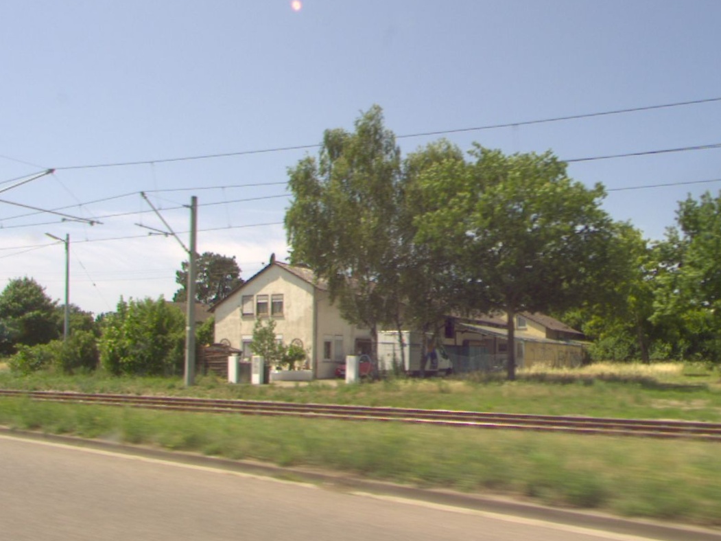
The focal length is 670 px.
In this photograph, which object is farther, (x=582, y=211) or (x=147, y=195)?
(x=582, y=211)

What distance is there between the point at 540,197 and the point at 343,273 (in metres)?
9.87

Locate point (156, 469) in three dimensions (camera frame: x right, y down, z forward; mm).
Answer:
(-2378, 2270, 8163)

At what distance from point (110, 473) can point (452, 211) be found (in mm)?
22105

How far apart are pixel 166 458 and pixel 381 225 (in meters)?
22.7

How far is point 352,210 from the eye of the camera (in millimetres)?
31762

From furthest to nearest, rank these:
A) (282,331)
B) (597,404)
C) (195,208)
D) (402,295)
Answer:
1. (282,331)
2. (402,295)
3. (195,208)
4. (597,404)

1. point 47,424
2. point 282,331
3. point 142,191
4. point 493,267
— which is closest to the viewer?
point 47,424

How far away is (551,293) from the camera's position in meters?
30.9

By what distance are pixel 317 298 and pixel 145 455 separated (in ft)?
111

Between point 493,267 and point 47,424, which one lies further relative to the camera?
point 493,267

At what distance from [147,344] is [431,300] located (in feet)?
50.8

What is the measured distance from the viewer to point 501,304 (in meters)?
32.5

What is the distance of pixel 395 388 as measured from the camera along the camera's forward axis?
909 inches

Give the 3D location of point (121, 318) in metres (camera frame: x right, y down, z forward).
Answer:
(-13.14, 2.68, 39.56)

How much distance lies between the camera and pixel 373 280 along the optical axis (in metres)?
32.2

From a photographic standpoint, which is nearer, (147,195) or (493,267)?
(147,195)

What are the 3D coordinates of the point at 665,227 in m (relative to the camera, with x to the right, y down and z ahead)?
(16.83, -2.36, 35.73)

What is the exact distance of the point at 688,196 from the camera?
113ft

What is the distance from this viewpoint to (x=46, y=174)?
22.8 meters

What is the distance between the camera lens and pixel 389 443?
8111mm

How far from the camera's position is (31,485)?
739 centimetres

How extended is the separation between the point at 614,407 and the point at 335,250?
1606cm
